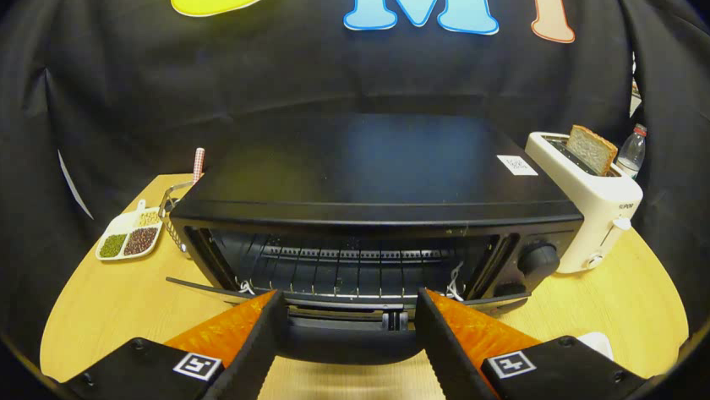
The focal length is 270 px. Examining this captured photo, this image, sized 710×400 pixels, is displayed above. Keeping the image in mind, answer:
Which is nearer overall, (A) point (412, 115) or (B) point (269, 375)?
(B) point (269, 375)

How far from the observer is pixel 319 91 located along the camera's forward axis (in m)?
0.500

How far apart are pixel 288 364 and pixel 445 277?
0.677 feet

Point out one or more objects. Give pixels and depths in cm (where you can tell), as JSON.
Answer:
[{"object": "wire rack", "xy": [348, 265]}, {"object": "clear bottle", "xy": [633, 150]}, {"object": "black toaster oven", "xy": [382, 170], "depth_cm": 21.5}, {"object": "bread slice", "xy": [590, 150]}, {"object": "white pop-up toaster", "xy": [592, 213]}, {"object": "wooden table", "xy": [103, 314]}]

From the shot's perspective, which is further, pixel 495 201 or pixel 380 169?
pixel 380 169

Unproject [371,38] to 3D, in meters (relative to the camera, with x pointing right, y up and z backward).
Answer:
(0.032, 0.357, -0.439)

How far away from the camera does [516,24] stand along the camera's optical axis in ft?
1.351

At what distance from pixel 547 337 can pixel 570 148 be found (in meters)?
0.329

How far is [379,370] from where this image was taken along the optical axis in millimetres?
225

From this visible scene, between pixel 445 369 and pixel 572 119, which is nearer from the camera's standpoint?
pixel 445 369

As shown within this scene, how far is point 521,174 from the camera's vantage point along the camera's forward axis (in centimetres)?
20.4

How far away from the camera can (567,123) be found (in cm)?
58.1

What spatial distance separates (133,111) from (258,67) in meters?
0.338

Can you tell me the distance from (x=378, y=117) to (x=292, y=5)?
33.2 cm

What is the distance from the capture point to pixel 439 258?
1.040ft

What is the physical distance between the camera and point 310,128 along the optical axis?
0.315 metres

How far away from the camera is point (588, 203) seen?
0.238 m

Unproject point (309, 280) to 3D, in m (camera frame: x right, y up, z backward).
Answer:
(-0.051, -0.106, -0.296)
